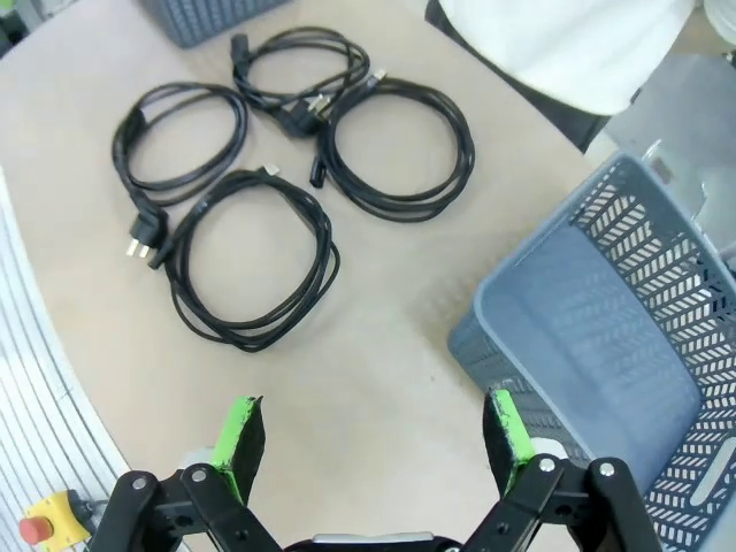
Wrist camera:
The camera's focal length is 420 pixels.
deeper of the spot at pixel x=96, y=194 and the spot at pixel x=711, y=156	the spot at pixel x=711, y=156
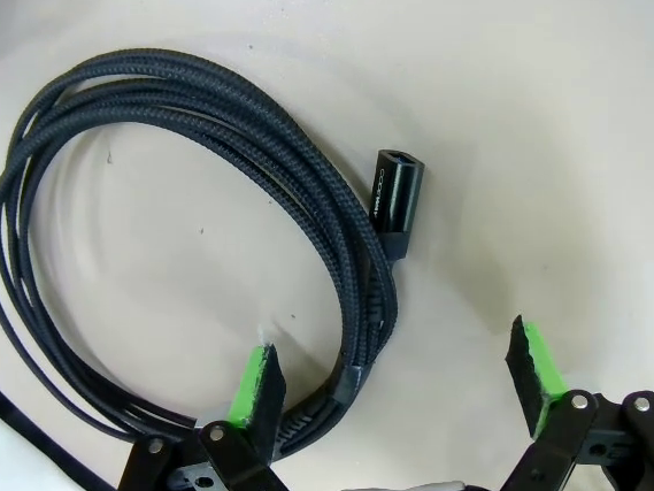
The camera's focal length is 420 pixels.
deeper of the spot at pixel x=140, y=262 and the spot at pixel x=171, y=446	the spot at pixel x=140, y=262
